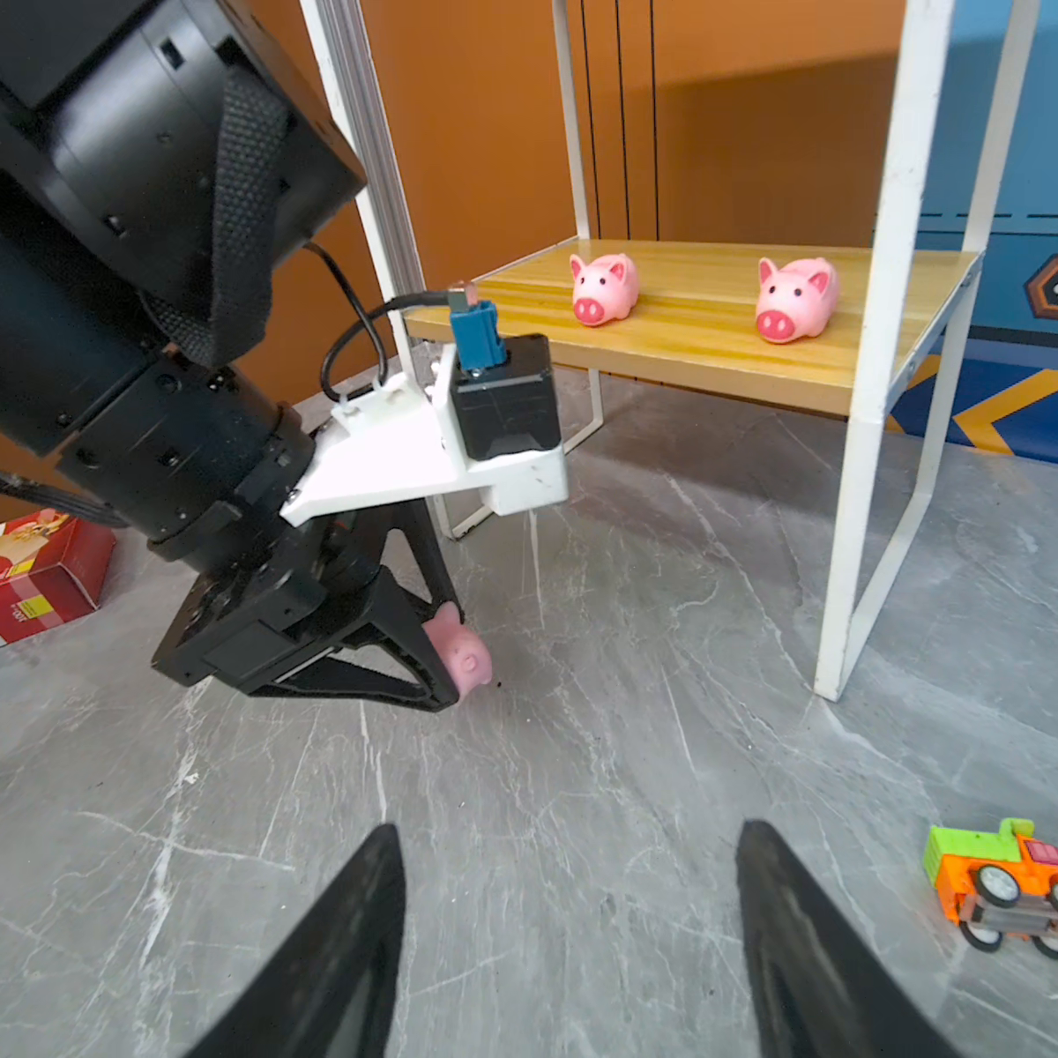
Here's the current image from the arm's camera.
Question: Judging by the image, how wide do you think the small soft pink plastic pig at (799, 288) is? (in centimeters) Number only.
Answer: 3.3

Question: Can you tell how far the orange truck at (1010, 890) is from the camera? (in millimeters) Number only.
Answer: 206

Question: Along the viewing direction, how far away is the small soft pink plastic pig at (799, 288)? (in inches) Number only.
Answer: 10.0

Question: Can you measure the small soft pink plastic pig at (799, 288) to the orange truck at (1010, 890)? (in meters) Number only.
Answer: 0.225

